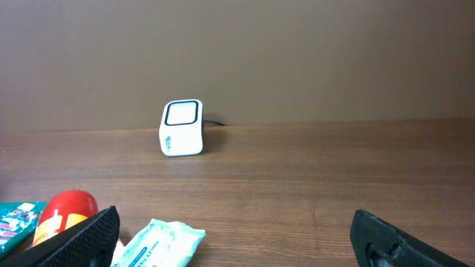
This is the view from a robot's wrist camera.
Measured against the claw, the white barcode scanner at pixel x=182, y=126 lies left.
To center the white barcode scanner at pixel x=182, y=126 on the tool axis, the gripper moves 115 millimetres left and 128 millimetres down.
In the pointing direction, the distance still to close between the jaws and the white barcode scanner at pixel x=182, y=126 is 395 millimetres.
